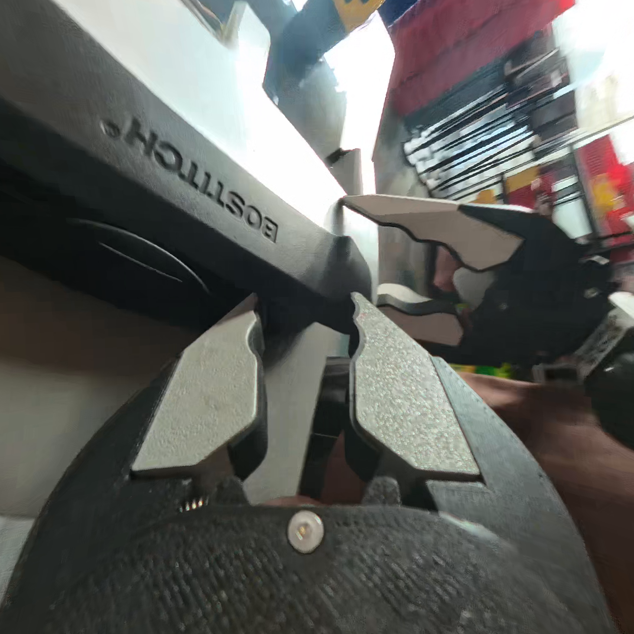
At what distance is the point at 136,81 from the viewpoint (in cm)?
9.4

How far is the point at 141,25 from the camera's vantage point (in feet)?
0.337

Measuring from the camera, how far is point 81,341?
137 mm

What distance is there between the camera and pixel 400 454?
6.5 centimetres

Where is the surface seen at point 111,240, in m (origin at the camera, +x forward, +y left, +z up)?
(0.135, 0.094, 0.034)

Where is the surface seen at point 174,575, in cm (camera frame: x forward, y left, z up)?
(4.3, 2.1, -3.9)

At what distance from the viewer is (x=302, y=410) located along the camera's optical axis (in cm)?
23.2

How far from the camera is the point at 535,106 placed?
258.8 centimetres

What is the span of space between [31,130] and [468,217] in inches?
7.11

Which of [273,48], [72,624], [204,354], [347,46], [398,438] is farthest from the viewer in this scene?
[347,46]

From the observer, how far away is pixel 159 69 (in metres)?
0.104

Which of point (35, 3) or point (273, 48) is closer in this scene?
point (35, 3)

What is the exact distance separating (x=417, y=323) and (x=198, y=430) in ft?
0.531

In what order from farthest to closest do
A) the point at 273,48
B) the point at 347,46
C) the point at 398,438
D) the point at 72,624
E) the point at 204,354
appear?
the point at 347,46 > the point at 273,48 > the point at 204,354 > the point at 398,438 > the point at 72,624

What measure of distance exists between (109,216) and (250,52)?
4.94 inches

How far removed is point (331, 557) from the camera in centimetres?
4.6

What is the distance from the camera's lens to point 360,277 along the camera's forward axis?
17.4 centimetres

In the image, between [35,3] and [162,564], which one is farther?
[35,3]

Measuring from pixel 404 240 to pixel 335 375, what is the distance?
7.744 ft

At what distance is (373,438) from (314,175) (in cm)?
14.7

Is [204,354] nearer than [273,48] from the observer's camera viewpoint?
Yes

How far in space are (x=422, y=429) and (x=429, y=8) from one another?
11.258 feet

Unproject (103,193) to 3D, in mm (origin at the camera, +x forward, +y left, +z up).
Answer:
(85, 61, 35)
